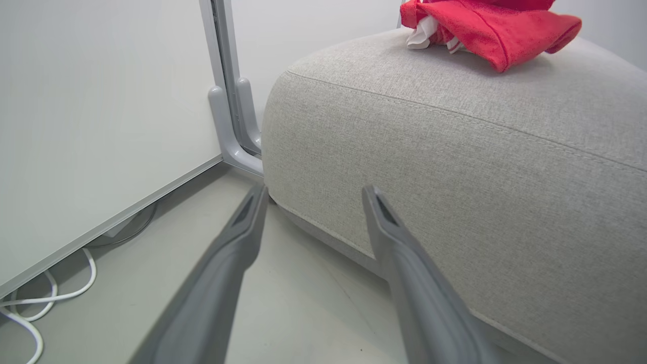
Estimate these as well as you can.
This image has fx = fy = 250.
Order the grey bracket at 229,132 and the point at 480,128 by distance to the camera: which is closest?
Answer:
the point at 480,128
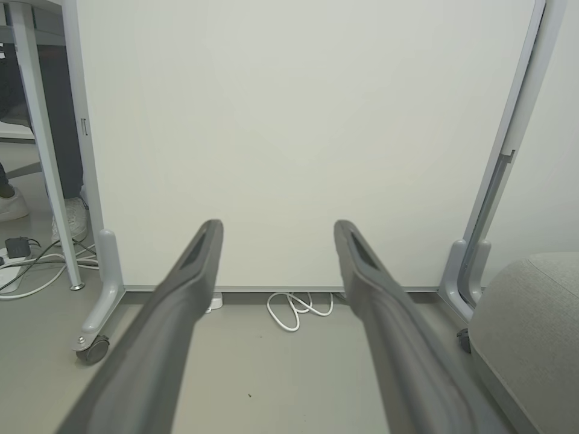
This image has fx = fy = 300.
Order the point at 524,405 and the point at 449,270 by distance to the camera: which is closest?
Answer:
the point at 524,405
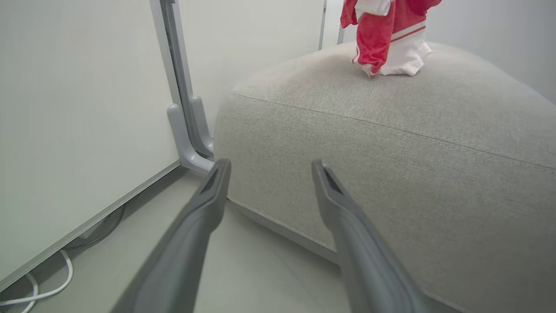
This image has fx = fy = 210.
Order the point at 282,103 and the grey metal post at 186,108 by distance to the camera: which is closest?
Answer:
the point at 282,103
